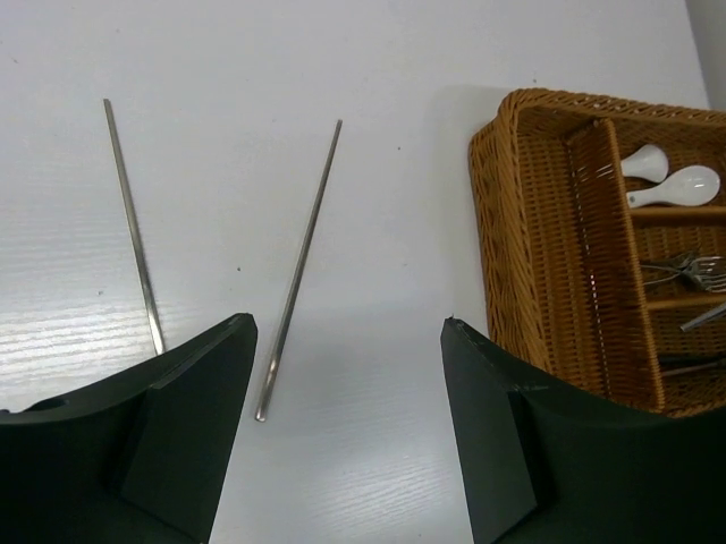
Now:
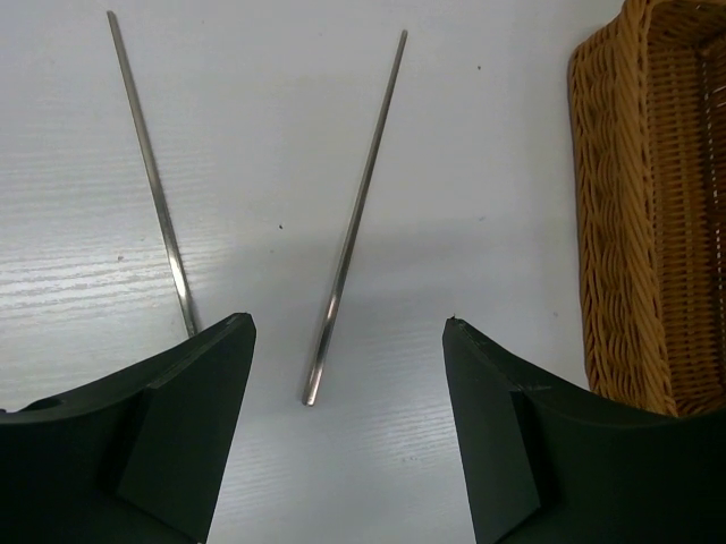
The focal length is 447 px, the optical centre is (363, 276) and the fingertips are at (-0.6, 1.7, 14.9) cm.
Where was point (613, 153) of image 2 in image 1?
[501, 213]
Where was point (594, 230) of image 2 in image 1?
[494, 274]
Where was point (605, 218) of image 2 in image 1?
[500, 264]
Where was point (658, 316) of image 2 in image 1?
[542, 338]
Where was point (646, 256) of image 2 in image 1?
[528, 291]
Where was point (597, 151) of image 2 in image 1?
[491, 212]
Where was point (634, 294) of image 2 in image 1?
[522, 320]
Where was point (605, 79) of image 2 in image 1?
[492, 159]
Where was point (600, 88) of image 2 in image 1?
[489, 166]
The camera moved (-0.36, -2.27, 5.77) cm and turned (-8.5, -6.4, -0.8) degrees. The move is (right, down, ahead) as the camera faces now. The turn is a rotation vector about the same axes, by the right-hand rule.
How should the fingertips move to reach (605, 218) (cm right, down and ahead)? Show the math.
Same point in image 1: (500, 264)
Lens distortion: small
With the camera's turn undone = (500, 264) rotated by (8.5, 6.4, 0.8) degrees = (560, 197)
Disparity in x = 560 − 605 = -45 px
Pixels from centre = 560 − 363 = 197 px
Depth = (focal length × move right − pixels from centre × move ahead) ÷ disparity = (447 × (-0.36) − 197 × 5.77) ÷ (-45) = (-160.92 − 1136.69) ÷ (-45) = -1297.61 ÷ (-45) = 28.8 cm
Right of the camera ≈ 15.7 cm
Down from the camera ≈ -3.8 cm
Offset = (right, down, depth) − fingertips = (15.7, -3.8, 28.8) − (-0.6, 1.7, 14.9) = (16.3, -5.5, 13.9) cm
Between the fingers? no
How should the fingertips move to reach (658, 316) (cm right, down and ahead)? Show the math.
Same point in image 1: (542, 338)
Lens distortion: small
With the camera's turn undone = (542, 338) rotated by (8.5, 6.4, 0.8) degrees = (600, 276)
Disparity in x = 600 − 658 = -58 px
Pixels from centre = 600 − 363 = 237 px
Depth = (focal length × move right − pixels from centre × move ahead) ÷ disparity = (447 × (-0.36) − 237 × 5.77) ÷ (-58) = (-160.92 − 1367.49) ÷ (-58) = -1528.41 ÷ (-58) = 26.4 cm
Right of the camera ≈ 17.7 cm
Down from the camera ≈ 2.4 cm
Offset = (right, down, depth) − fingertips = (17.7, 2.4, 26.4) − (-0.6, 1.7, 14.9) = (18.3, 0.7, 11.5) cm
Between the fingers? no
